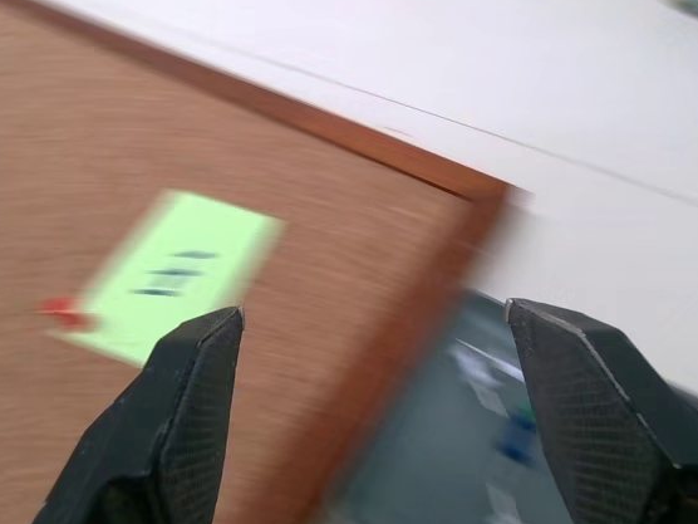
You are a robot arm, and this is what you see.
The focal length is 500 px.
Q: Roughly how far is the surface at (674,218) from the surface at (625,498) in the actual scene (mm)?
A: 206
Q: Roughly how far is the surface at (316,485) from the surface at (37,319) in the actual scene (mm)?
A: 114
Q: Roughly how far is the surface at (226,243) from the surface at (279,148) in the actual scene (mm)?
A: 60
Q: I want to know how far the surface at (625,498) is from the camera. In mm, please.
A: 64
Q: Would you say the surface at (316,485) lies more than 300 millimeters from where the camera is?
A: no
Q: For this photo, is the surface at (226,243) or the surface at (643,425) closer to the camera?
A: surface at (643,425)
